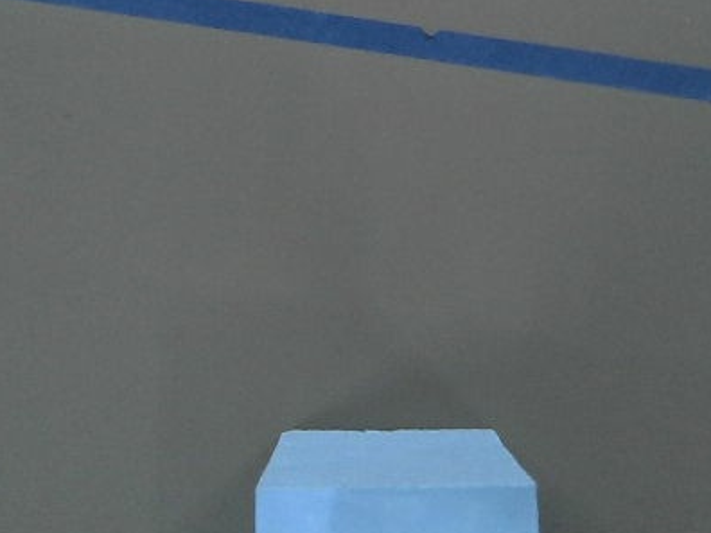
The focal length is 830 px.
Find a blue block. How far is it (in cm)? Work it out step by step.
Pixel: (367, 508)
Endpoints: (257, 509), (535, 509)
Size in pixels = 535 − 257 = 278 px
Physical size ≈ 5.8 cm
Distance from the camera = focal length × physical size / size in pixels = 830 × 5.8 / 278 = 17.3 cm
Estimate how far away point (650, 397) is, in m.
0.240
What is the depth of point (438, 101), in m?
0.252
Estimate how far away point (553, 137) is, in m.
0.250
